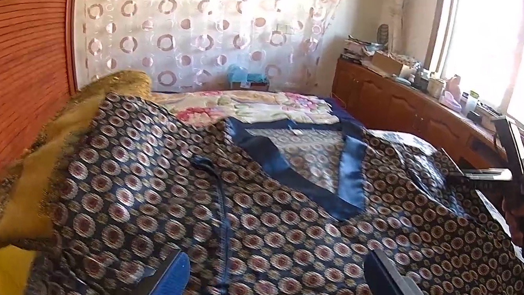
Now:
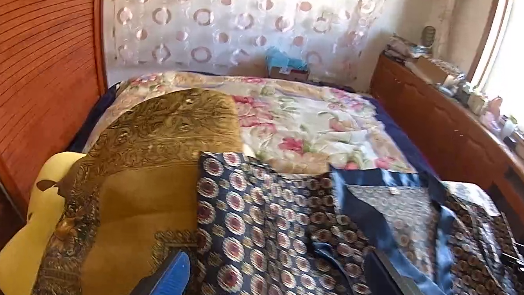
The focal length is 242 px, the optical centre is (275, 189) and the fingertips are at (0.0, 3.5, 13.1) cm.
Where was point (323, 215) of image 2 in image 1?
[214, 145]
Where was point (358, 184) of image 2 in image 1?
[258, 128]
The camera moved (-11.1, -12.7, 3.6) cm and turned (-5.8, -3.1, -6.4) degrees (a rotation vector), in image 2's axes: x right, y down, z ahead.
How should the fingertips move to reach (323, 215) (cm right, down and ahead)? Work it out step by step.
In image 1: (214, 145)
Lens distortion: small
Corrected for the turn = (214, 145) rotated by (5.8, 3.1, 6.4) degrees = (233, 114)
Shift in y = 114 − 215 = -101 px
Pixels from centre = 114 − 189 = -75 px
Depth = (focal length × move down − pixels from centre × move ahead) ÷ shift = (242 × (-12.7) − (-75) × 3.6) ÷ (-101) = (-3073.4 − (-270)) ÷ (-101) = -2803.4 ÷ (-101) = 27.8 cm
Right of the camera = (x − centre x) × depth ÷ focal length = (323 − 275) × 27.8 ÷ 242 = 5.5 cm
Down from the camera = (y − centre y) × depth ÷ focal length = (215 − 189) × 27.8 ÷ 242 = 3.0 cm
From the fingertips = (right, down, depth) − fingertips = (5.5, 3.0, 27.8) − (0.0, 3.5, 13.1) = (5.5, -0.5, 14.7) cm
Would the fingertips close on that exact spot? no
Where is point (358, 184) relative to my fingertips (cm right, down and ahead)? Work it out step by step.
In image 1: (258, 128)
Lens distortion: small
Corrected for the turn = (258, 128) rotated by (5.8, 3.1, 6.4) degrees = (279, 100)
Shift in y = 100 − 184 = -84 px
Pixels from centre = 100 − 189 = -89 px
Depth = (focal length × move down − pixels from centre × move ahead) ÷ shift = (242 × (-12.7) − (-89) × 3.6) ÷ (-84) = (-3073.4 − (-320.4)) ÷ (-84) = -2753 ÷ (-84) = 32.8 cm
Right of the camera ≈ 11.6 cm
Down from the camera ≈ -0.7 cm
From the fingertips = (right, down, depth) − fingertips = (11.6, -0.7, 32.8) − (0.0, 3.5, 13.1) = (11.6, -4.2, 19.7) cm
Would the fingertips close on that exact spot? no
